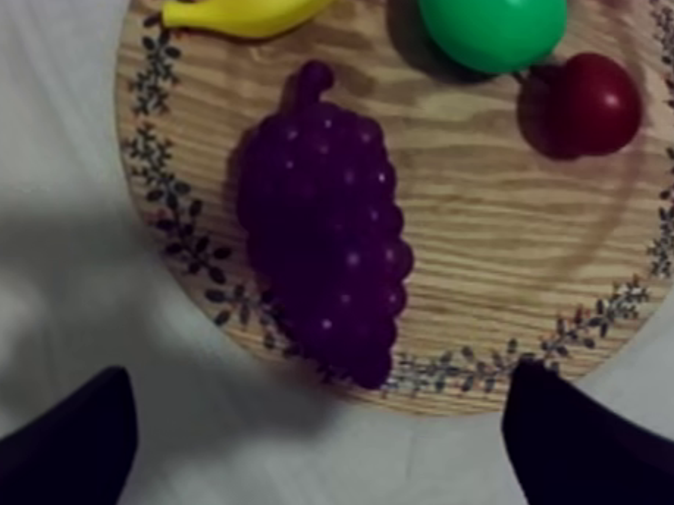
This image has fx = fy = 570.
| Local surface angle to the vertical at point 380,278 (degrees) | 73° |
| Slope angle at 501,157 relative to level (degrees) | 0° |
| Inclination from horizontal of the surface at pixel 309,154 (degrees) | 22° |
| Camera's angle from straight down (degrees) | 7° |
